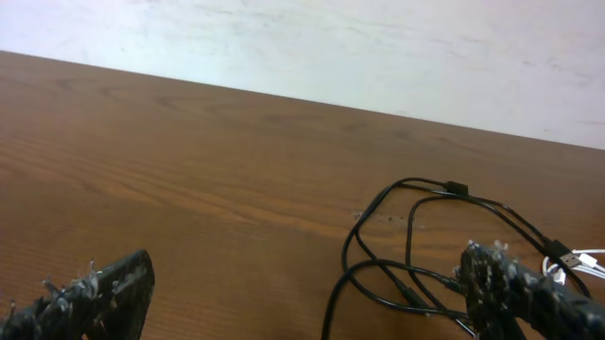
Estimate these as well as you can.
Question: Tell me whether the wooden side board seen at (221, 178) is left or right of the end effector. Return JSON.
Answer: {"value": "left"}

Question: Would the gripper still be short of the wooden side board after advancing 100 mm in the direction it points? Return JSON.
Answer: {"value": true}

